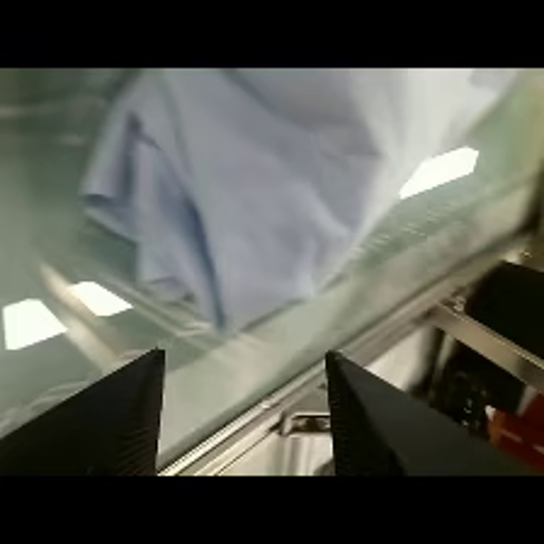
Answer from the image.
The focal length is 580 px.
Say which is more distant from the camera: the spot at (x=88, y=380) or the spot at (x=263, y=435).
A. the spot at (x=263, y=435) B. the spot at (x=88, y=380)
A
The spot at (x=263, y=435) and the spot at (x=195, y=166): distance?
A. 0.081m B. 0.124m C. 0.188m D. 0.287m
C
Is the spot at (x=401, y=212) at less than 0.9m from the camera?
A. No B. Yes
B
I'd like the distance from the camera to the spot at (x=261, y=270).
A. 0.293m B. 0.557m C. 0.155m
A
